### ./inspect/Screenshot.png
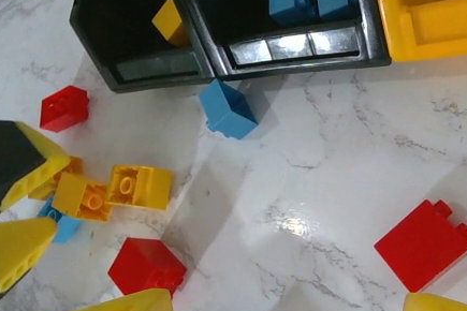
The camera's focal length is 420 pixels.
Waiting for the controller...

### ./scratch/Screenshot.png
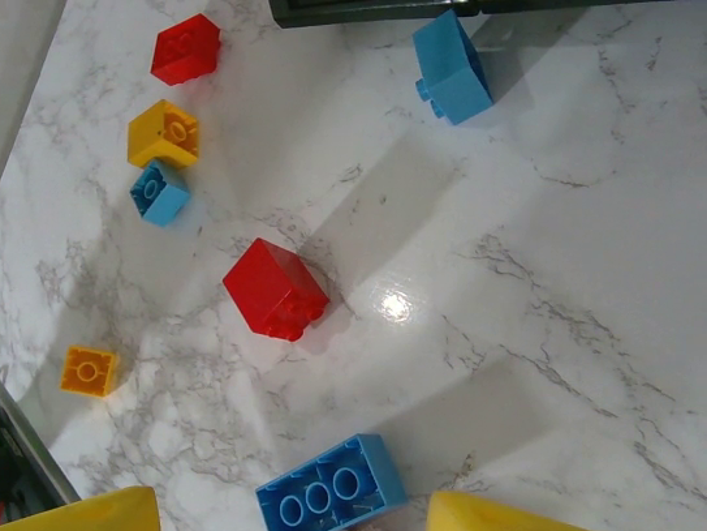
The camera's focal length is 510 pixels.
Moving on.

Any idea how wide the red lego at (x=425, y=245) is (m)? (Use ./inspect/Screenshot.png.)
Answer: about 0.039 metres
